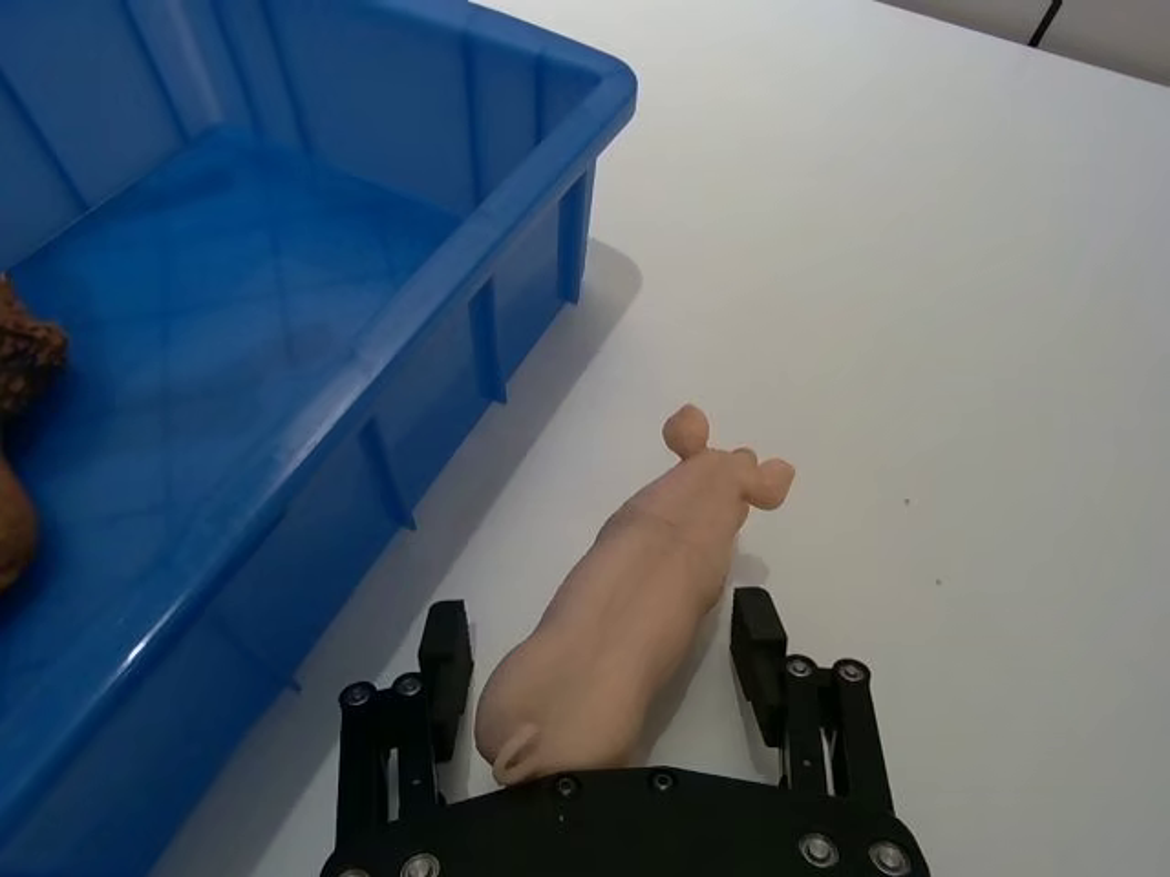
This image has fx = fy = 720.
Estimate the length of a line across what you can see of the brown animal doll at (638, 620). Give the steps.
Actual size ~ 2.7 cm
Endpoints: (568, 577), (688, 650)
Size in pixels = sqrt((688 - 568)**2 + (650 - 577)**2) = 140 px
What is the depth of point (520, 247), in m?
0.175
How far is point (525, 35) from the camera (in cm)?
19.1
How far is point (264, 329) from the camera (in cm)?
21.6
